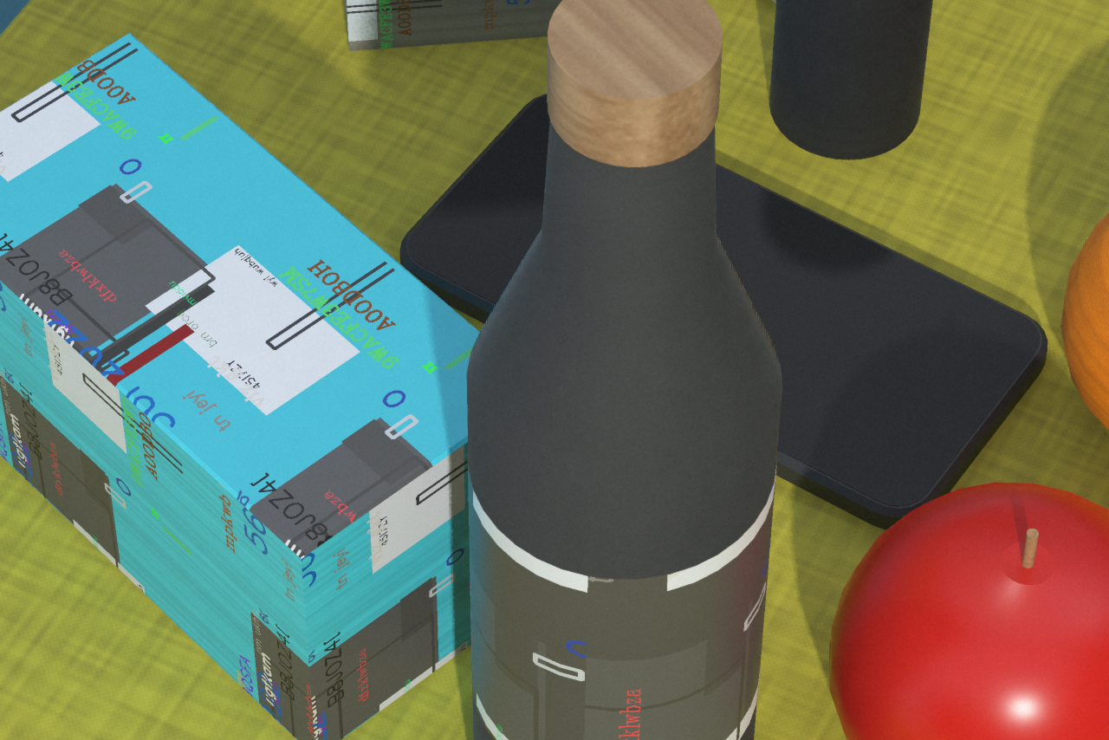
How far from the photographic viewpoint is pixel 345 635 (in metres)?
0.819

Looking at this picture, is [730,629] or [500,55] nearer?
[730,629]

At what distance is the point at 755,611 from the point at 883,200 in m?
0.204

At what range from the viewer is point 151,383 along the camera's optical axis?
2.672ft

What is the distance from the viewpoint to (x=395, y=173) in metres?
0.953

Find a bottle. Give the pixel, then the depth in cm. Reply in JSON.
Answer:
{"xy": [623, 412], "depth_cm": 70.4}

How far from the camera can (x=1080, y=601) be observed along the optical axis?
78.6cm

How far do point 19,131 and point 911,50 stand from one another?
0.220 metres

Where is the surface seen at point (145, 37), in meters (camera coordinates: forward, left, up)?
(0.982, 0.104, 0.084)

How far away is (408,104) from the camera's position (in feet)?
3.176

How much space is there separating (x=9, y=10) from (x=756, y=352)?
107.9 cm

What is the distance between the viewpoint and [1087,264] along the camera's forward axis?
2.861 feet

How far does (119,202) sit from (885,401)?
7.27 inches

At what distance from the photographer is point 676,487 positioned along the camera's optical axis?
0.714 metres

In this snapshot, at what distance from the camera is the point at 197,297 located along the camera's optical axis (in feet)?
2.722

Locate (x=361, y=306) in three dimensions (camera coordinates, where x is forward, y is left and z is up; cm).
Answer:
(82.8, 4.1, 1.4)

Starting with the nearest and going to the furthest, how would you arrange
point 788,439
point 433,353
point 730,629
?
point 730,629
point 433,353
point 788,439

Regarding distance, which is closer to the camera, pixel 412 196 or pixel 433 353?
pixel 433 353
